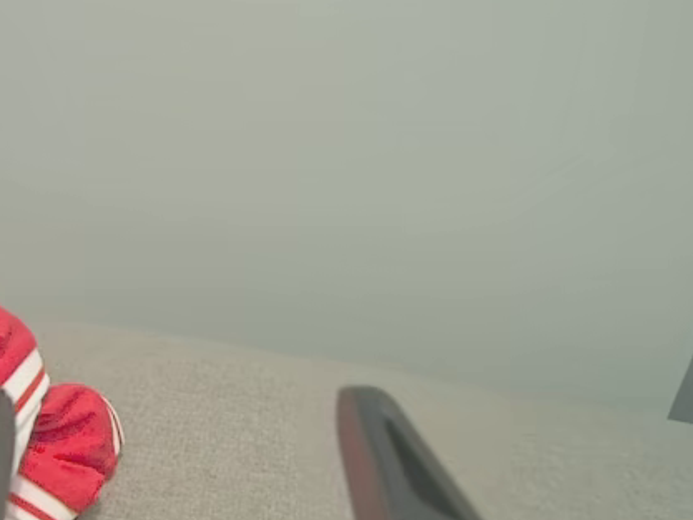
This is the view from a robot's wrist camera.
Query: From where this photo was taken, how far away is pixel [409, 451]? [centimeters] A rough figure will do.
Result: 9 cm
Query: how much behind pixel [210, 353] is pixel [10, 57]
[centimeters] A rough figure will do.
Result: 24 cm
Query: Please tell me the depth of pixel [80, 263] as seen from the camera. [centimeters] A rough figure will do.
Result: 81 cm
Query: What distance is there between pixel [241, 318] and pixel [210, 353]? [centimeters] A rough figure will do.
Result: 32 cm
Query: Now find how far pixel [339, 185] is from pixel [80, 263]. [centimeters] A rough figure will do.
Result: 27 cm
Query: what depth is pixel [248, 50] at
[centimeters] A rough figure will do.
Result: 75 cm
